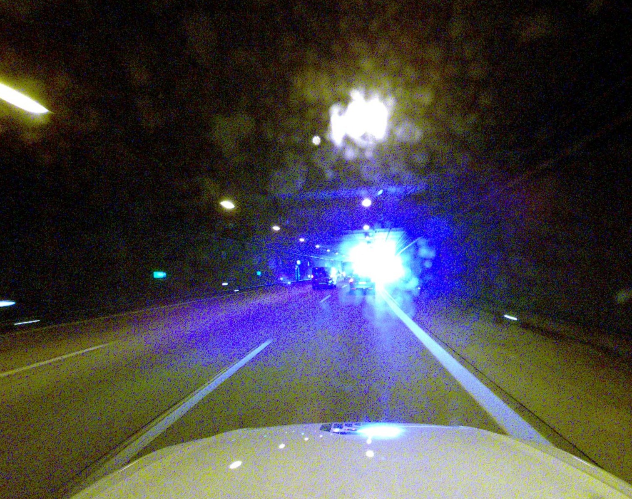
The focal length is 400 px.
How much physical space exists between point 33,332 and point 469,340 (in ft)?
36.9

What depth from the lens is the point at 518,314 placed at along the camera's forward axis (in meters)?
11.7

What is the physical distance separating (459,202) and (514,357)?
12497 millimetres

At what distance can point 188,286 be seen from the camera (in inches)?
1029

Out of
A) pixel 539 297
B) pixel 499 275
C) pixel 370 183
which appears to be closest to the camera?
pixel 539 297

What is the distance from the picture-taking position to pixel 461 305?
16.4 metres

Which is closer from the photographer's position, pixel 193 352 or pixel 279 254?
pixel 193 352

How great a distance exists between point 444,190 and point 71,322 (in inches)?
628

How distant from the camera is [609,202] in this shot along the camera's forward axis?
784 cm

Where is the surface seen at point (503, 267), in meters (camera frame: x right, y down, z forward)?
(6.75, 0.63, 14.04)

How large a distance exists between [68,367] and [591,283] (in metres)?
10.4

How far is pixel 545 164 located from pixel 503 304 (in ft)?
19.7

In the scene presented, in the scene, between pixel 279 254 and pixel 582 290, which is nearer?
pixel 582 290

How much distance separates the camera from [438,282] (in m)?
27.0

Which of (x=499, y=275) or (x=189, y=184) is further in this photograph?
(x=189, y=184)

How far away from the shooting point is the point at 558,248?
9.99m

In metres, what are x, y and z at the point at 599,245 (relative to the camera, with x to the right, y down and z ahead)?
(6.08, -0.10, 8.21)

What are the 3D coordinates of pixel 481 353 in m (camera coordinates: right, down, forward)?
(3.01, 1.86, 7.01)

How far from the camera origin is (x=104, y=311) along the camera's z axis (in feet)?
53.5

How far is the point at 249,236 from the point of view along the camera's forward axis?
1442 inches

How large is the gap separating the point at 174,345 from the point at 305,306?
9421mm

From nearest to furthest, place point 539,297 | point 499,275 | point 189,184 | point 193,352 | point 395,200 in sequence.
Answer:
1. point 193,352
2. point 539,297
3. point 499,275
4. point 189,184
5. point 395,200

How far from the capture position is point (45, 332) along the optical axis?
1145 centimetres
